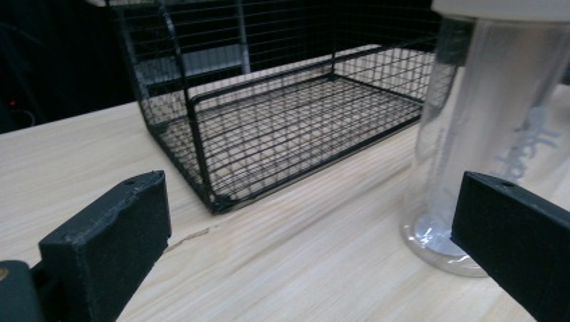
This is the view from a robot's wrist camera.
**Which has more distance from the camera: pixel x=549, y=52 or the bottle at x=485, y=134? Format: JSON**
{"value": "bottle at x=485, y=134"}

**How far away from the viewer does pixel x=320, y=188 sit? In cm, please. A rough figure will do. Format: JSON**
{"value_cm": 27}

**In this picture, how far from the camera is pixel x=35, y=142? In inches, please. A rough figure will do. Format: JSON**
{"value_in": 15}

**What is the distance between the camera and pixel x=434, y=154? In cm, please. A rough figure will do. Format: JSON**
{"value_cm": 16}

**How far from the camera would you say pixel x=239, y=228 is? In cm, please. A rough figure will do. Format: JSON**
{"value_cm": 23}

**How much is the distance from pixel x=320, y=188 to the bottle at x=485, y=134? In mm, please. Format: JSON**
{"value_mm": 152}

